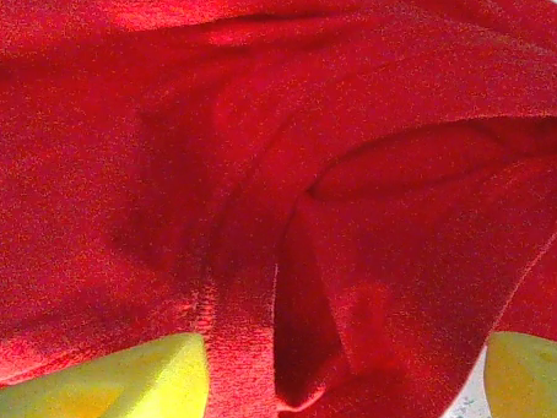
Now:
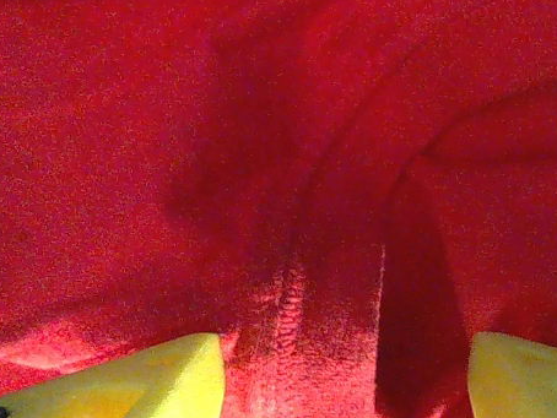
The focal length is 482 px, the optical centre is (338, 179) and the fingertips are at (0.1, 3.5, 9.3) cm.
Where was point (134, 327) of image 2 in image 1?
[74, 339]
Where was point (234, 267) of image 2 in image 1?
[161, 284]
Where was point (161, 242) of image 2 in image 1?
[102, 267]
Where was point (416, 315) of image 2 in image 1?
[296, 315]
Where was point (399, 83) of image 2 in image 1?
[286, 138]
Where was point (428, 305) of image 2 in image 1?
[304, 306]
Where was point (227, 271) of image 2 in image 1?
[155, 287]
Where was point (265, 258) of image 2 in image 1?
[185, 275]
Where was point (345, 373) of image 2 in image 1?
[250, 362]
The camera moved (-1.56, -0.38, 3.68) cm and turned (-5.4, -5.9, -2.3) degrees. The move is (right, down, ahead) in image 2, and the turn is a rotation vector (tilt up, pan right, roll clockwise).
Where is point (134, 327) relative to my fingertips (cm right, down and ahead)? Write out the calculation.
In image 1: (74, 339)
Lens distortion: small
With the camera's turn undone = (74, 339) rotated by (5.4, 5.9, 2.3) degrees = (136, 275)
Disparity in y = 275 - 327 = -52 px
Pixels from centre = 275 - 179 = 96 px
Depth = (focal length * move down - pixels from centre * move ahead) / disparity = (482 * (-0.38) - 96 * 3.68) / (-52) = (-183.16 - 353.28) / (-52) = -536.44 / (-52) = 10.3 cm
Right of the camera = (x - centre x) * depth / focal length = (134 - 338) * 10.3 / 482 = -4.4 cm
Down from the camera = (y - centre y) * depth / focal length = (327 - 179) * 10.3 / 482 = 3.2 cm
From the fingertips = (right, down, depth) - fingertips = (-4.4, 3.2, 10.3) - (0.1, 3.5, 9.3) = (-4.5, -0.3, 1.0) cm
Between the fingers? maybe
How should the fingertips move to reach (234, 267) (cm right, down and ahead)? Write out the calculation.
In image 1: (161, 284)
Lens distortion: small
With the camera's turn undone = (161, 284) rotated by (5.4, 5.9, 2.3) degrees = (215, 229)
Disparity in y = 229 - 267 = -38 px
Pixels from centre = 229 - 179 = 50 px
Depth = (focal length * move down - pixels from centre * move ahead) / disparity = (482 * (-0.38) - 50 * 3.68) / (-38) = (-183.16 - 184) / (-38) = -367.16 / (-38) = 9.7 cm
Right of the camera = (x - centre x) * depth / focal length = (234 - 338) * 9.7 / 482 = -2.1 cm
Down from the camera = (y - centre y) * depth / focal length = (267 - 179) * 9.7 / 482 = 1.8 cm
From the fingertips = (right, down, depth) - fingertips = (-2.1, 1.8, 9.7) - (0.1, 3.5, 9.3) = (-2.2, -1.7, 0.4) cm
Between the fingers? maybe
